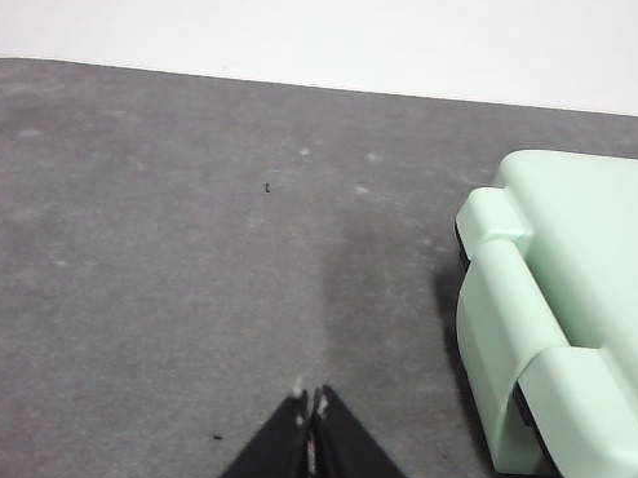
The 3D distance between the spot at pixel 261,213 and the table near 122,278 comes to 11.7 cm.
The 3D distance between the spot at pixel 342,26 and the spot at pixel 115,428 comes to 53.0 cm.
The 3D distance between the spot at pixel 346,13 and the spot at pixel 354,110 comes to 10.8 cm.
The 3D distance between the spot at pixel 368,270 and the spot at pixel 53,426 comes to 20.1 cm.
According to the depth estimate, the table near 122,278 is 33.7 cm from the camera.
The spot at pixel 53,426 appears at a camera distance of 24.5 cm.
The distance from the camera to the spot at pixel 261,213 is 41.9 cm.
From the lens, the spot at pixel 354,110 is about 63.6 cm away.
